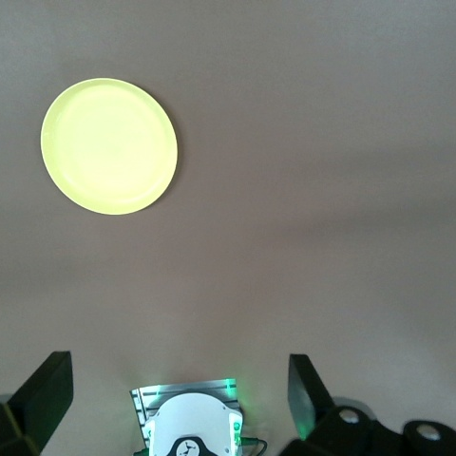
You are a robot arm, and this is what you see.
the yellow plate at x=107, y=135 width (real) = 18 cm.
